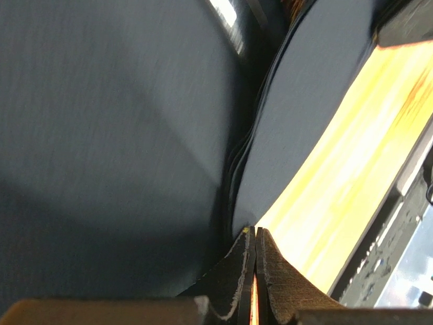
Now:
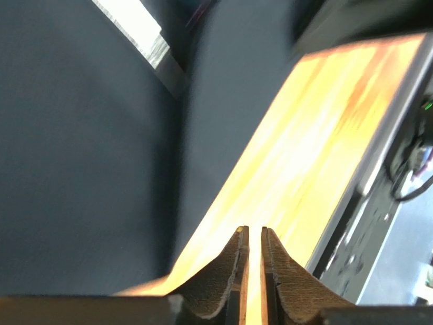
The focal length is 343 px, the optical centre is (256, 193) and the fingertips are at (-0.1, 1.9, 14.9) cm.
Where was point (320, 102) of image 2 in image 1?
[383, 98]
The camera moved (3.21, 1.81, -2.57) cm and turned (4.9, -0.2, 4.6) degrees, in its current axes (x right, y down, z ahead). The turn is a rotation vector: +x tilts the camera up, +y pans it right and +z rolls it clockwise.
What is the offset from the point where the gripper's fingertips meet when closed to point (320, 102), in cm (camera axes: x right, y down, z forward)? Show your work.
Match in image 1: (383, 98)
Lens distortion: small
With the camera's turn undone = (383, 98) rotated by (-4.9, 0.2, -4.6) degrees = (375, 119)
Shift in x = 375 - 320 = 55 px
Pixels from centre = 375 - 256 = 119 px
Depth = (focal length · move right - pixels from centre · move ahead) / shift = (343 · 3.21 - 119 · (-2.57)) / 55 = (1101.03 - (-305.83)) / 55 = 1406.86 / 55 = 25.6 cm
Right of the camera = (x - centre x) · depth / focal length = (320 - 256) · 25.6 / 343 = 4.8 cm
Down from the camera = (y - centre y) · depth / focal length = (102 - 193) · 25.6 / 343 = -6.8 cm
From the fingertips = (right, down, depth) - fingertips = (4.8, -6.8, 25.6) - (-0.1, 1.9, 14.9) = (4.9, -8.7, 10.7) cm
Would closing now pinch that exact spot? no
